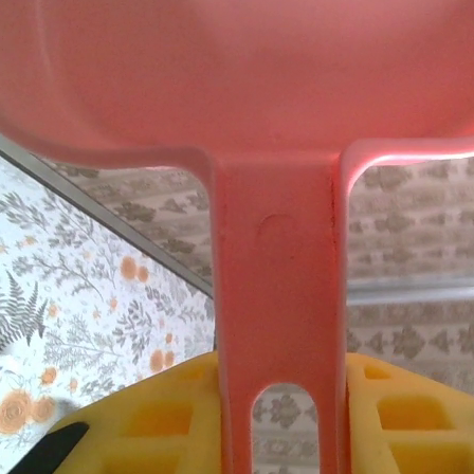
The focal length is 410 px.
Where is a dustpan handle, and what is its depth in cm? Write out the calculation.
Position in the image: (278, 211)
Edges: (217, 318), (344, 317)
Apparent size = √((344 − 217)² + (318 − 317)²) = 127 px
Actual size ≈ 2.3 cm
Distance = focal length × actual size ÷ apparent size = 410 × 2.3 ÷ 127 = 7.4 cm
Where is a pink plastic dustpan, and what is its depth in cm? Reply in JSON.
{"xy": [271, 84], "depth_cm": 11.2}
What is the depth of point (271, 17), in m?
0.111
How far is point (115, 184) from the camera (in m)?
0.612
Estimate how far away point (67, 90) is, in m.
0.105
